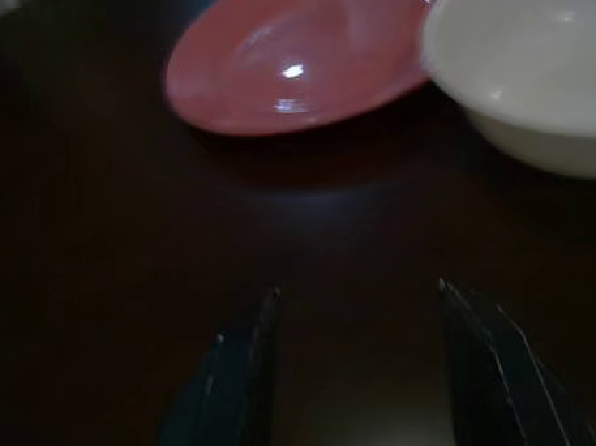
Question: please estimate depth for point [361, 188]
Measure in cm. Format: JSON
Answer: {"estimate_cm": 26.5}

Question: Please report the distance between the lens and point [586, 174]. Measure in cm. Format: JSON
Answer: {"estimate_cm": 20.0}

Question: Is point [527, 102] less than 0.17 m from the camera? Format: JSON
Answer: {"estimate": false}

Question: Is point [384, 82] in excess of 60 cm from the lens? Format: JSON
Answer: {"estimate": false}

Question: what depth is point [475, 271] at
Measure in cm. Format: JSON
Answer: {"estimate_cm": 21.4}

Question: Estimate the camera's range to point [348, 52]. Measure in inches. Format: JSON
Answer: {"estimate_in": 13.2}

